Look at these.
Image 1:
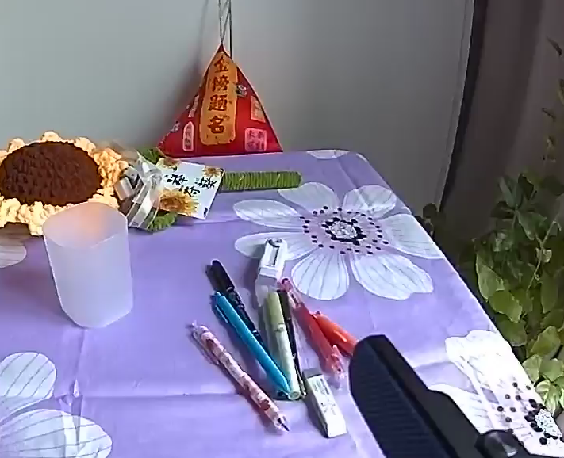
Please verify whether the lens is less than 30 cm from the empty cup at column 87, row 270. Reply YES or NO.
NO.

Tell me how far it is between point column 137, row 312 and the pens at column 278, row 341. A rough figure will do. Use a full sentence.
Going straight from point column 137, row 312 to the pens at column 278, row 341 covers 14 cm.

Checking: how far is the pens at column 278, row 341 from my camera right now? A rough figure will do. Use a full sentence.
The pens at column 278, row 341 are at a depth of 42 cm.

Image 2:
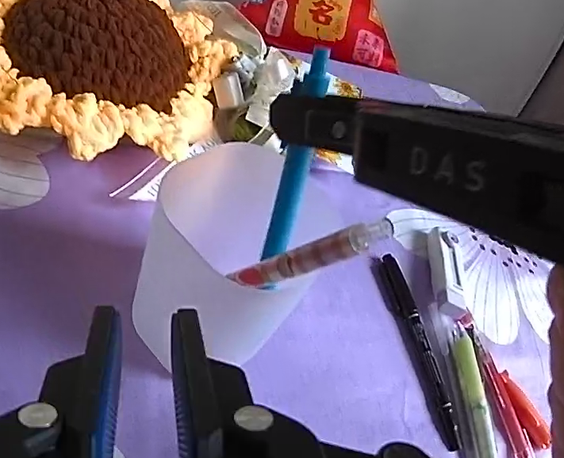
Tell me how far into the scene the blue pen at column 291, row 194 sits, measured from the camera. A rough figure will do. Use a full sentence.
The range from the camera to the blue pen at column 291, row 194 is 19 cm.

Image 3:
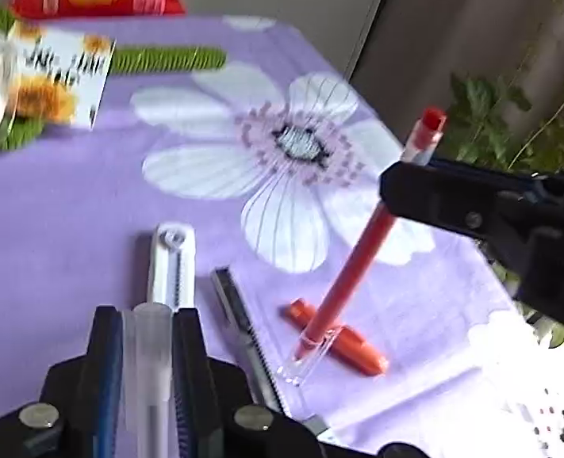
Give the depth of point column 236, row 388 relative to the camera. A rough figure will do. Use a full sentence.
The photo places point column 236, row 388 at a depth of 10 cm.

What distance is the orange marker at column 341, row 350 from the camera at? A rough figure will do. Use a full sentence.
The distance from the camera to the orange marker at column 341, row 350 comes out to 27 cm.

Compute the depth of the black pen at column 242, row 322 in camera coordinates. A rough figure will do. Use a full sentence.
The range from the camera to the black pen at column 242, row 322 is 26 cm.

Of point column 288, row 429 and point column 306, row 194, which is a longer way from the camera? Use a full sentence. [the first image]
Looking at point column 288, row 429 and point column 306, row 194, the one further back is point column 306, row 194.

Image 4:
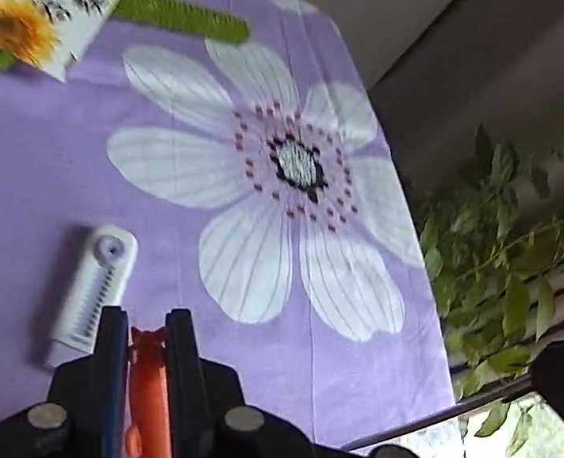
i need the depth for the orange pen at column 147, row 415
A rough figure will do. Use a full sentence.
Judging by eye, the orange pen at column 147, row 415 is 12 cm from the camera.

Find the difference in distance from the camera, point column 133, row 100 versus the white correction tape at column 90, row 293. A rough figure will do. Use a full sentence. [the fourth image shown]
Depth-wise, point column 133, row 100 exceeds the white correction tape at column 90, row 293 by 8 cm.

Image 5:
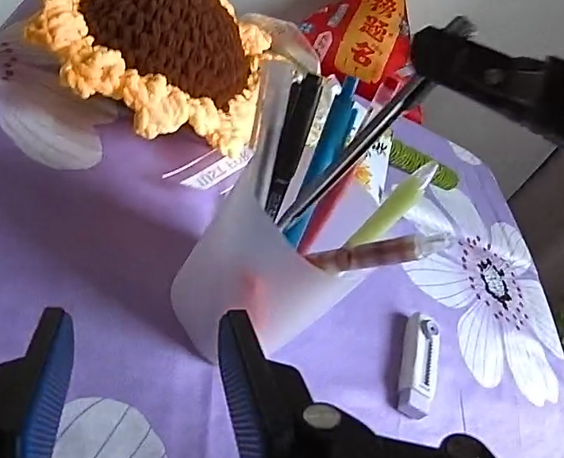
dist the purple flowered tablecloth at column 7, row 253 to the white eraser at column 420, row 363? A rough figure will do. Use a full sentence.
Going straight from the purple flowered tablecloth at column 7, row 253 to the white eraser at column 420, row 363 covers 25 cm.

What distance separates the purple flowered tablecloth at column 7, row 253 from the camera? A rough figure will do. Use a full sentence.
From where the picture was taken, the purple flowered tablecloth at column 7, row 253 is about 21 cm away.

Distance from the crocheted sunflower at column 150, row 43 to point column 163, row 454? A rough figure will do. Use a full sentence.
Taking depth into account, point column 163, row 454 and the crocheted sunflower at column 150, row 43 are 24 cm apart.

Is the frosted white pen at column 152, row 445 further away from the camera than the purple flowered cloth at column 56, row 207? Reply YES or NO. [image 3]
NO.

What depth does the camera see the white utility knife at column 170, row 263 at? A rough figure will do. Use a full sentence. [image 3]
The white utility knife at column 170, row 263 sits 27 cm from the camera.

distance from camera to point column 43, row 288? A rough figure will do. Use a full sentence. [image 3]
Along the camera's viewing axis, point column 43, row 288 is 24 cm out.

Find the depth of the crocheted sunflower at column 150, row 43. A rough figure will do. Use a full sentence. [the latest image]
Along the camera's viewing axis, the crocheted sunflower at column 150, row 43 is 28 cm out.

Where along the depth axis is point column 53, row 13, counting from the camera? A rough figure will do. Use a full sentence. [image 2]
The distance between the lens and point column 53, row 13 is 26 cm.

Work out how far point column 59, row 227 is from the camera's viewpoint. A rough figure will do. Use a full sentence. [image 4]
Looking through the camera, point column 59, row 227 is about 23 cm away.

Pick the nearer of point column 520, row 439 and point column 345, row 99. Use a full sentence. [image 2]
Comparing point column 520, row 439 and point column 345, row 99, the smaller distance from the camera belongs to point column 345, row 99.

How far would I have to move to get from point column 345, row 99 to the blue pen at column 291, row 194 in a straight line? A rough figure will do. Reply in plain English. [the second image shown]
Straight-line distance, point column 345, row 99 to the blue pen at column 291, row 194: 5 cm.

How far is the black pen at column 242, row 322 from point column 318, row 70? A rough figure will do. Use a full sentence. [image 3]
The black pen at column 242, row 322 and point column 318, row 70 sit about 32 cm from each other.

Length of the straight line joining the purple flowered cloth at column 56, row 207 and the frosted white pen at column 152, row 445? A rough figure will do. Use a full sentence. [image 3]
The segment joining the purple flowered cloth at column 56, row 207 and the frosted white pen at column 152, row 445 has a length of 20 cm.

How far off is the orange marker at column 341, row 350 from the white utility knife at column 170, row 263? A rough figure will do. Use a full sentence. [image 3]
The orange marker at column 341, row 350 lies at a distance from the white utility knife at column 170, row 263 of about 11 cm.

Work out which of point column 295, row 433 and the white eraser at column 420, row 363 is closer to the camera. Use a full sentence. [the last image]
Out of point column 295, row 433 and the white eraser at column 420, row 363, closest to the camera is point column 295, row 433.

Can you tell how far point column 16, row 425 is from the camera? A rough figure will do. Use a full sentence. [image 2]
Point column 16, row 425 appears at a camera distance of 7 cm.

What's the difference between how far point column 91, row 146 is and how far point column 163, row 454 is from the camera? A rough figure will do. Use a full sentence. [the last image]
Measured from the camera, point column 91, row 146 sits behind point column 163, row 454 by 9 cm.

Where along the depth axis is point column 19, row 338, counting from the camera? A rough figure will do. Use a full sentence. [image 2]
Relative to the camera, point column 19, row 338 sits at a depth of 21 cm.

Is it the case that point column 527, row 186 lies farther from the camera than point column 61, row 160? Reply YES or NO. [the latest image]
YES.

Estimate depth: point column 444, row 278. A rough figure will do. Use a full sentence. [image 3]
Seen from the camera, point column 444, row 278 lies at a depth of 35 cm.

